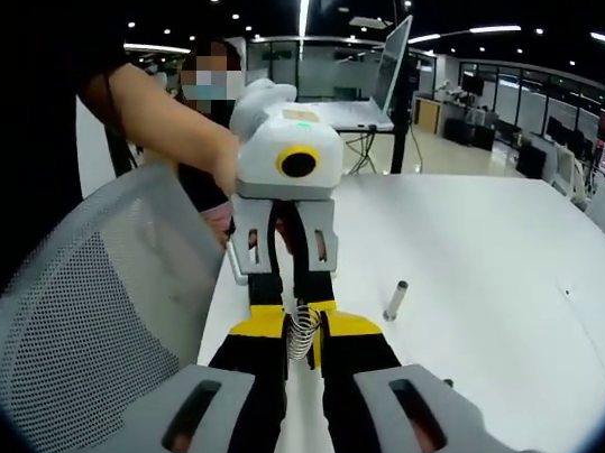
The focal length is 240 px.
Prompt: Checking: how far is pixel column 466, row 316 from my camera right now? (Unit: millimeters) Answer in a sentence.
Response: Pixel column 466, row 316 lies at roughly 236 mm from the camera.

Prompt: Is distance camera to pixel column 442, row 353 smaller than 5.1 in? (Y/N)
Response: N

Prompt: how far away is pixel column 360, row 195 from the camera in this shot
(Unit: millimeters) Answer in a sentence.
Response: Pixel column 360, row 195 appears at a camera distance of 504 mm.

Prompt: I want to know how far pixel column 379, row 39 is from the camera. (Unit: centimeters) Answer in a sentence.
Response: The z-distance from the camera to pixel column 379, row 39 is 420.0 cm.

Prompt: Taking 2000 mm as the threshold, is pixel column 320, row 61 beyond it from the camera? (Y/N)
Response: Y

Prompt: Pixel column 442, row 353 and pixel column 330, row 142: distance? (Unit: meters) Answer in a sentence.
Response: The real-world distance between pixel column 442, row 353 and pixel column 330, row 142 is approximately 0.246 m.

